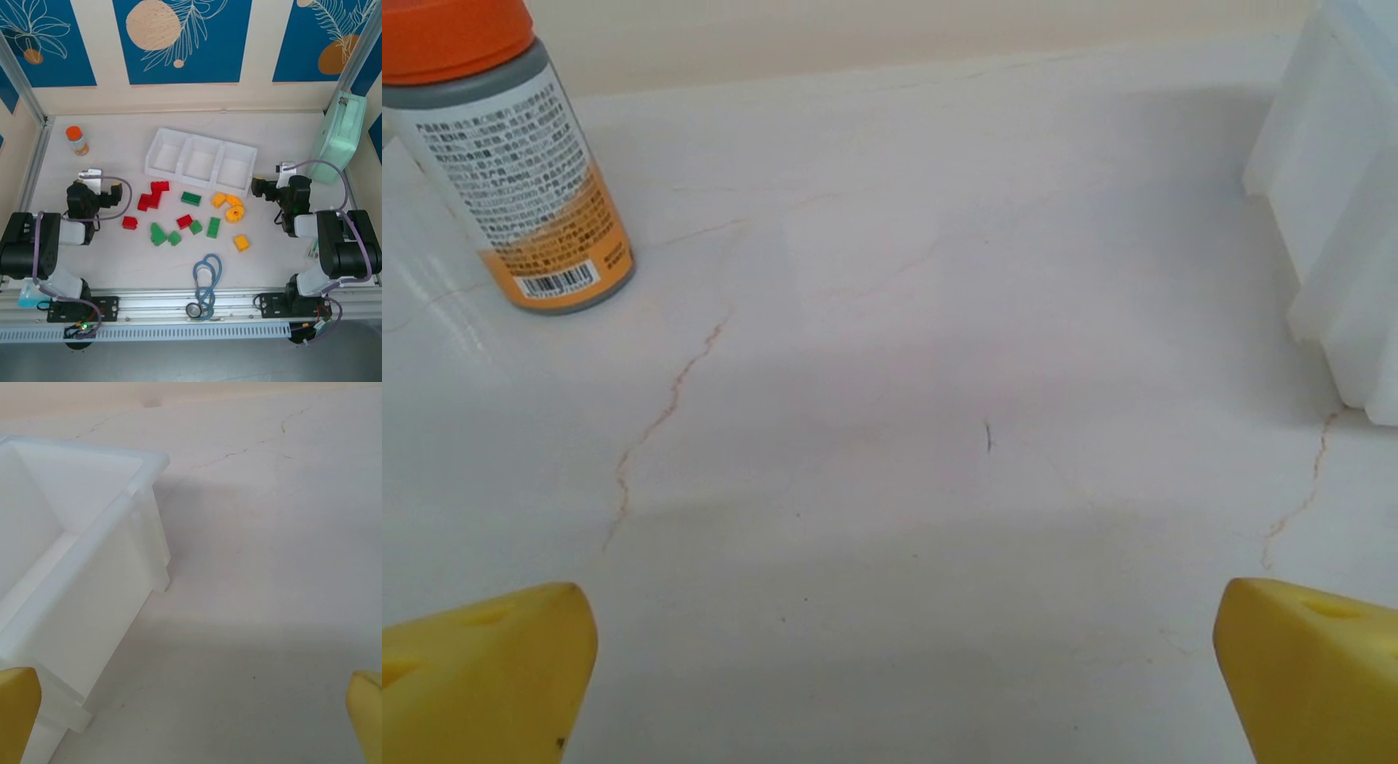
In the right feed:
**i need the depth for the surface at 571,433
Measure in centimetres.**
21 cm.

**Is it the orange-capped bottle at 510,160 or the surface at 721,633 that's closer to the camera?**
The surface at 721,633.

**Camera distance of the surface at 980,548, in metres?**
0.17 m.

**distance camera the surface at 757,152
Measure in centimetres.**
32 cm.

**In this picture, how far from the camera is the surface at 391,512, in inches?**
8 in.

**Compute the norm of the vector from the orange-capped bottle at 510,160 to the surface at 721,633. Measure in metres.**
0.16 m.

